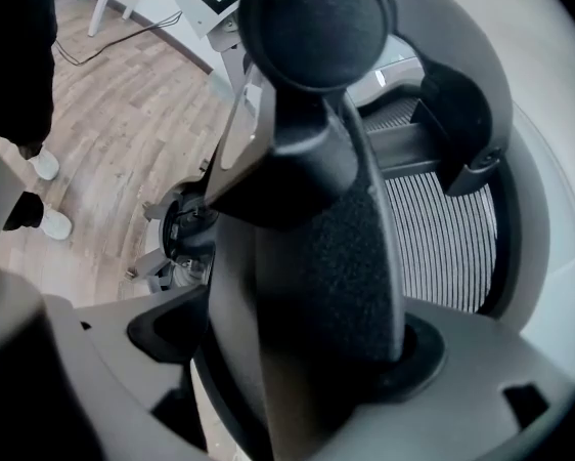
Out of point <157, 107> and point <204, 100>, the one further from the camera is point <204, 100>.
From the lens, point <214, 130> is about 104.1 cm away.
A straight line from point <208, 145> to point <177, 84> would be 62.6 cm long.
